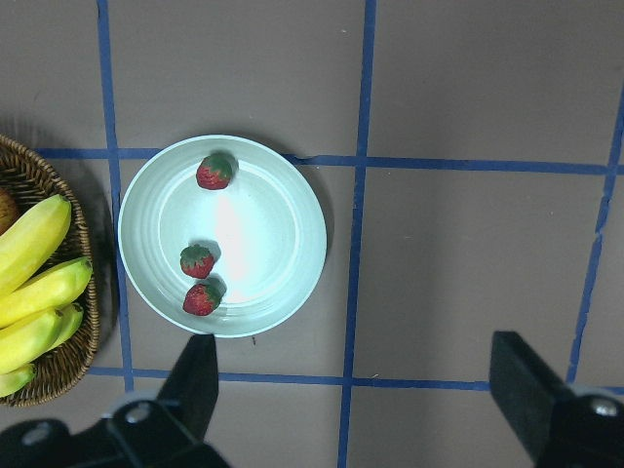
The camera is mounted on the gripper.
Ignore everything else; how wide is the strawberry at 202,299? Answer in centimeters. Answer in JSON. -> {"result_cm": 3.2}
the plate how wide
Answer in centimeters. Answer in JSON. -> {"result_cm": 19.5}
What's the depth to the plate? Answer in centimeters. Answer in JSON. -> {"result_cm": 44.4}
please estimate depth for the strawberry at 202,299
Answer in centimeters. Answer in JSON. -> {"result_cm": 43.7}
